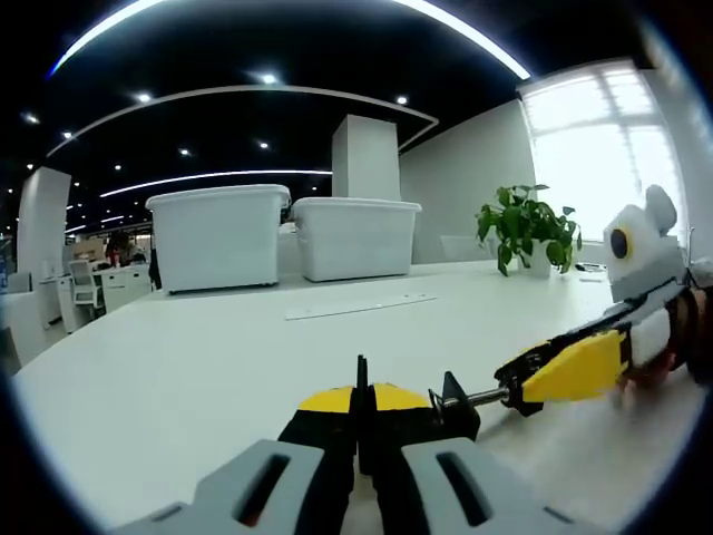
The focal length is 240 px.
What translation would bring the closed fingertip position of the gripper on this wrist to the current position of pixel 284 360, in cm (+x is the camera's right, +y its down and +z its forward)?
(-7.5, 3.7, 8.7)

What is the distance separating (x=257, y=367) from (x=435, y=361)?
6.62 inches

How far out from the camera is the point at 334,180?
3225 millimetres

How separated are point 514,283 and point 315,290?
538mm

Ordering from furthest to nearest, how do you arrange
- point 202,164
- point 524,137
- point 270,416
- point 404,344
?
point 202,164
point 524,137
point 404,344
point 270,416

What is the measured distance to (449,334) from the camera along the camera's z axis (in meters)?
0.266

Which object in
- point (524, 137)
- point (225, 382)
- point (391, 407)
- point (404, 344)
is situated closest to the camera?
point (391, 407)

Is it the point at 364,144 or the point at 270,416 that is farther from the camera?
the point at 364,144

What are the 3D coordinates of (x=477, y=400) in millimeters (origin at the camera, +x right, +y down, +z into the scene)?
(59, 67, 99)

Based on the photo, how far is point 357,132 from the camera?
2717mm

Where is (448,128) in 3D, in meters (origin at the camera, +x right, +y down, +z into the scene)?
(1.298, -2.182, 2.944)

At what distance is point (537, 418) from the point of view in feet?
0.325

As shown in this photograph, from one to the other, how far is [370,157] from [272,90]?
5.120ft

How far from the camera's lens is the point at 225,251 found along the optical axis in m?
0.549

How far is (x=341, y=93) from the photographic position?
2.266 meters

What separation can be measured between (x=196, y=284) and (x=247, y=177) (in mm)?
4828

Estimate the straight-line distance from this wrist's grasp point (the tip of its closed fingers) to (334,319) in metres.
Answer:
0.224

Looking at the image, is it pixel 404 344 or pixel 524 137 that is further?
pixel 524 137

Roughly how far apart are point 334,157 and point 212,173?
2.839 m

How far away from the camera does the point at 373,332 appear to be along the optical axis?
287 millimetres

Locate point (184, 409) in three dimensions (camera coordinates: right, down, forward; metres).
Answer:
(-0.132, 0.101, 0.112)

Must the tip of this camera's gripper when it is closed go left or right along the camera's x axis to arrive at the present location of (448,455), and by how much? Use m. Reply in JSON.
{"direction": "right", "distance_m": 0.027}

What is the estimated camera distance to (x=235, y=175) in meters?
4.206

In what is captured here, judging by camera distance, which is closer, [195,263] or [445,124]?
[195,263]

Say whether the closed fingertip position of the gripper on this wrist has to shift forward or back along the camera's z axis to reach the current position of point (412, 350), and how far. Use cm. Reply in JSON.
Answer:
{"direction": "forward", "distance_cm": 10.9}

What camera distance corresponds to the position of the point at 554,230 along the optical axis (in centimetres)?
54.5

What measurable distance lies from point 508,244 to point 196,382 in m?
0.903
